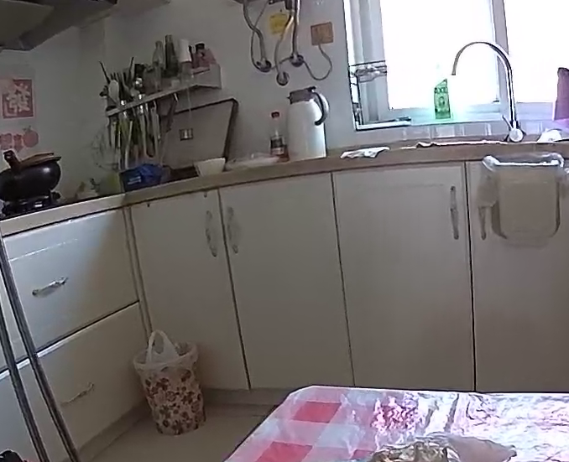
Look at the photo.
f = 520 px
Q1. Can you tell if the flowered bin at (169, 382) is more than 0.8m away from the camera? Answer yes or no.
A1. Yes.

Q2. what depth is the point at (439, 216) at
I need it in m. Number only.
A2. 1.34

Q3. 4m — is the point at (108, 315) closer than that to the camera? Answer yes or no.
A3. Yes.

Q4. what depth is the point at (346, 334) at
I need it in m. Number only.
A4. 1.50

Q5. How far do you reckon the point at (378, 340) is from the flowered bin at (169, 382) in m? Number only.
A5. 0.67

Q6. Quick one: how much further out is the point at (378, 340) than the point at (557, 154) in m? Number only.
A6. 0.31

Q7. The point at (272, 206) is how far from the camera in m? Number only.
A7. 1.54

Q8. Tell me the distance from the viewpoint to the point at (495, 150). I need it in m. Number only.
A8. 1.25

